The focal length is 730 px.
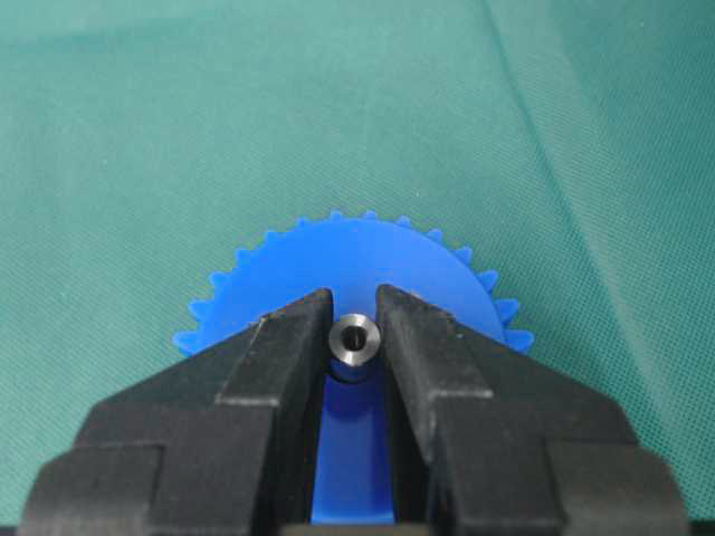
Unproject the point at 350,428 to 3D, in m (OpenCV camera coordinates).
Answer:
(-0.001, 0.033, 0.161)

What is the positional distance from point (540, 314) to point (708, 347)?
4.5cm

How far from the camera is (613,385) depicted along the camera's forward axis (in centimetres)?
19.0

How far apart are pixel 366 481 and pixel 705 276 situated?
113 mm

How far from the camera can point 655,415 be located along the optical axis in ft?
0.61

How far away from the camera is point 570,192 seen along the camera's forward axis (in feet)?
0.70

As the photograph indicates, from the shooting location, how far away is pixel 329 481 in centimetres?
15.8

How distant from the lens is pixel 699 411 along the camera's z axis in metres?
0.19

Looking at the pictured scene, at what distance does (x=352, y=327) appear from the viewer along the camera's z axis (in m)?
0.15

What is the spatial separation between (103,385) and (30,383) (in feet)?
0.07

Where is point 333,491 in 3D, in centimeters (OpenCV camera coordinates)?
(-0.4, 4.7, 15.8)

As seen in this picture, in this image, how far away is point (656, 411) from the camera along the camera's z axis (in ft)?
0.61

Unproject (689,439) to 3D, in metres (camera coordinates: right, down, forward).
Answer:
(0.086, 0.041, 0.185)

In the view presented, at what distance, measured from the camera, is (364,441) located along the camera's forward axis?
15.1 centimetres

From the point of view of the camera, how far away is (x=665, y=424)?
0.19 m
